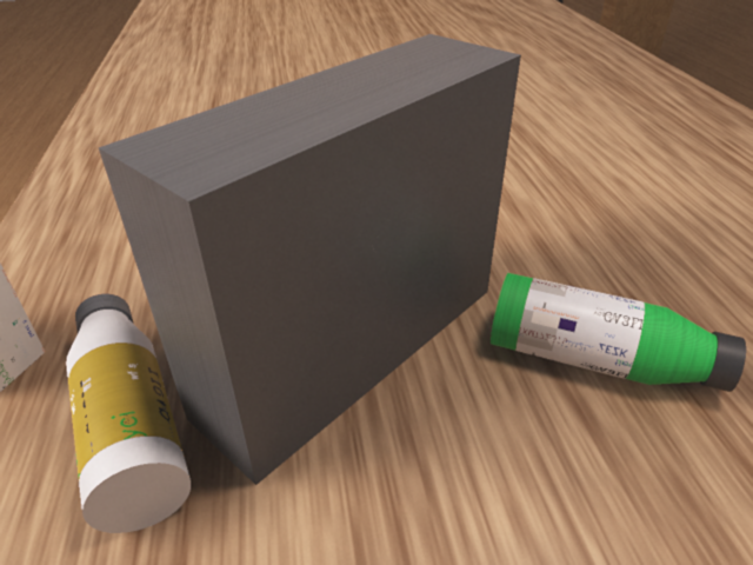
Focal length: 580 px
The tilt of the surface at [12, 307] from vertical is 0 deg.
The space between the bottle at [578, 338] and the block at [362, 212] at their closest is 2 cm.
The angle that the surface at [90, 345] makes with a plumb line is 74 deg.
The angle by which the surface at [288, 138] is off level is 0 deg.
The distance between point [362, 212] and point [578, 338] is 14 cm.
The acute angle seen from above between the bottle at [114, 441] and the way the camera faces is 26 deg.
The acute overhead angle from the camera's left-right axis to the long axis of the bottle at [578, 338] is 22 deg.
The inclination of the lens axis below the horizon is 38 deg.
